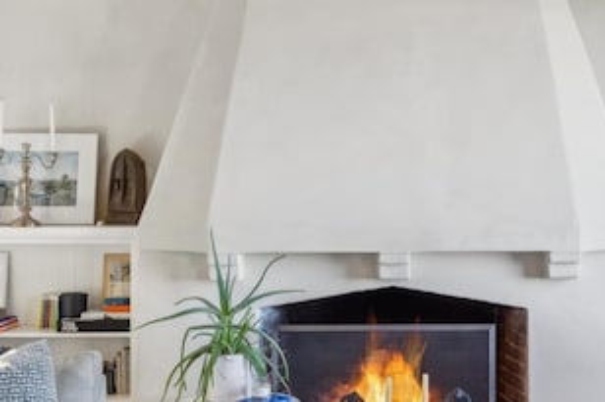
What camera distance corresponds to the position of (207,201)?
506cm

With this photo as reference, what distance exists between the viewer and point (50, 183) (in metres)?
5.71

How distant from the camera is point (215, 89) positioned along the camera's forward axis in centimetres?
519

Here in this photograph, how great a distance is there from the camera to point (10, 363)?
4.26 metres

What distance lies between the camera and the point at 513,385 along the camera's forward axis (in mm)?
5360

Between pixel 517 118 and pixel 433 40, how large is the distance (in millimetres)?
505

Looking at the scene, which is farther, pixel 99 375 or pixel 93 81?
pixel 93 81

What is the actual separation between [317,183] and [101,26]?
1472mm

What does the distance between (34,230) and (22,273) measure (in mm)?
347

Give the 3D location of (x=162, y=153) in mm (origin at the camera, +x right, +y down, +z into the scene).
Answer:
(-673, -225, 5709)

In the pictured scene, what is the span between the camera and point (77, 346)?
569 centimetres

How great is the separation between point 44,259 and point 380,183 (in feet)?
5.66

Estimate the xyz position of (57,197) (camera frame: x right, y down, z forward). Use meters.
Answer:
(-1.17, -0.02, 5.70)

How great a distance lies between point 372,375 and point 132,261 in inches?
47.5

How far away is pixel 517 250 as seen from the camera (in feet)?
16.4

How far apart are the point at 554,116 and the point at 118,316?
2175 millimetres

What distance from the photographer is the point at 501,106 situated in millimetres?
5046

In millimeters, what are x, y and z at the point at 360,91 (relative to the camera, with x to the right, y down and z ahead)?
(254, -478, 5097)

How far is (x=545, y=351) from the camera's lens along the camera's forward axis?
5.19 metres
